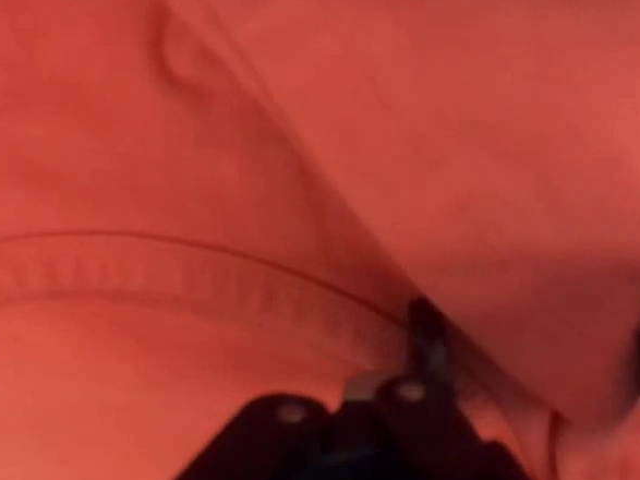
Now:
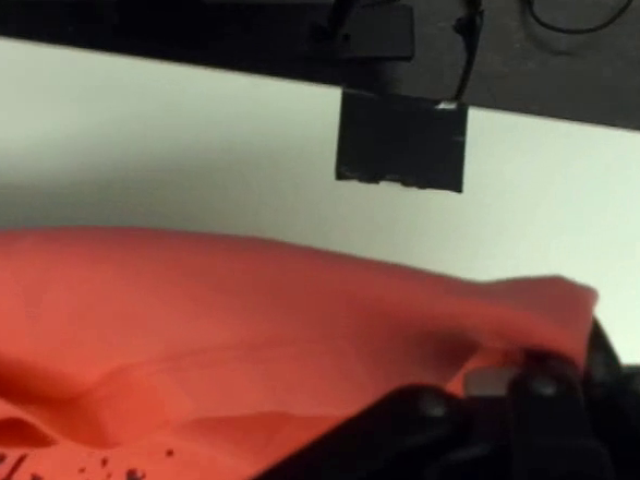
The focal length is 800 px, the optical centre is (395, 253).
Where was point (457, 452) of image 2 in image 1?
on the gripper
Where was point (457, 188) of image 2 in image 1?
out of view
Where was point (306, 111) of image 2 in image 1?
out of view
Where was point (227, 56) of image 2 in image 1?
out of view
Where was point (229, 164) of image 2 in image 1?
out of view
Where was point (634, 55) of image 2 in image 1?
out of view
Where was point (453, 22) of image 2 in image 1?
out of view
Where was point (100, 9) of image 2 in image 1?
out of view
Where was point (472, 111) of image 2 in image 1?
out of view
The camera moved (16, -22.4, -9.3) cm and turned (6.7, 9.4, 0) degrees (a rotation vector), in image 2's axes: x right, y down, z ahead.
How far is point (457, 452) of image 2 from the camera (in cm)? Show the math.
Match in image 1: it moves with the camera, so can't triangulate
Estimated depth ≈ 12.0 cm
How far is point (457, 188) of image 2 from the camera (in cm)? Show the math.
Match in image 1: out of view, so can't triangulate
Estimated depth ≈ 30.9 cm
